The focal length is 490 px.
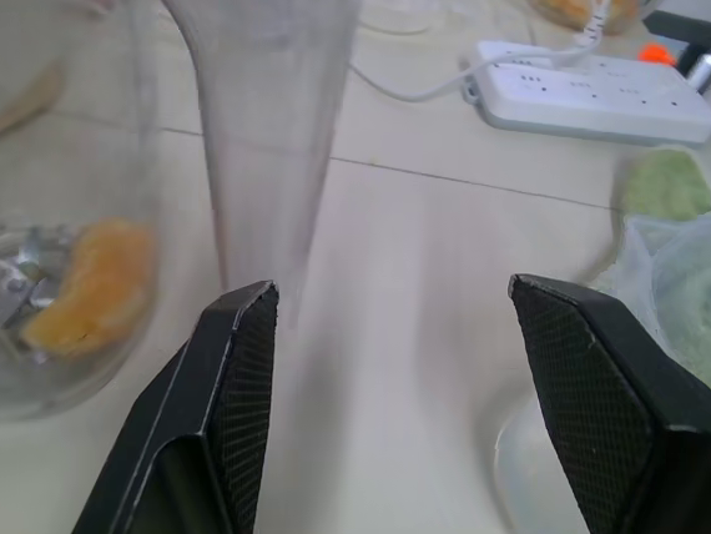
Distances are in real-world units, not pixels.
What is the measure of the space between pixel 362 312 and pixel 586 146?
0.247 m

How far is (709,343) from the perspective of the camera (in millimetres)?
206

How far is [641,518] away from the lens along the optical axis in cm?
6.3

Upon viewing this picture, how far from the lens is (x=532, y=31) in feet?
1.602

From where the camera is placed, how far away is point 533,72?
0.385 m

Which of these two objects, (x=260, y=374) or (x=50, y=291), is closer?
(x=260, y=374)

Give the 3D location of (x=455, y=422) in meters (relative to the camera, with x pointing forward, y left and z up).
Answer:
(0.205, -0.042, -0.064)

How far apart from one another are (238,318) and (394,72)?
358 millimetres

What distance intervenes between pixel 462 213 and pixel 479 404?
0.123 m

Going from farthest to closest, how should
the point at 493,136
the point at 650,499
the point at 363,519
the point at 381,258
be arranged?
1. the point at 493,136
2. the point at 381,258
3. the point at 363,519
4. the point at 650,499

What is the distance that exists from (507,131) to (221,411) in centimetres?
35.1

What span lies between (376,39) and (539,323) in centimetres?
38.8

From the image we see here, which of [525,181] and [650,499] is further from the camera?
[525,181]

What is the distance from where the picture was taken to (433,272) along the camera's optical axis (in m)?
0.259

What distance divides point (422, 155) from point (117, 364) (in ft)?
0.737

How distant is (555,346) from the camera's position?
8.3cm

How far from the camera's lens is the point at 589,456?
7.2 centimetres

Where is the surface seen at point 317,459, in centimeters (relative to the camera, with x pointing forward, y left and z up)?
(18.3, 1.4, -7.2)

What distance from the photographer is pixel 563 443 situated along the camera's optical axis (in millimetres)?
81

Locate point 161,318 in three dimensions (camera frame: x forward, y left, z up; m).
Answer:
(0.205, 0.082, -0.022)

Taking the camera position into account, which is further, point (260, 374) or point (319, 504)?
point (319, 504)

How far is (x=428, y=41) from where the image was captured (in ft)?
1.430

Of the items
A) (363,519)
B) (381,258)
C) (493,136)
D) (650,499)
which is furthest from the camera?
(493,136)
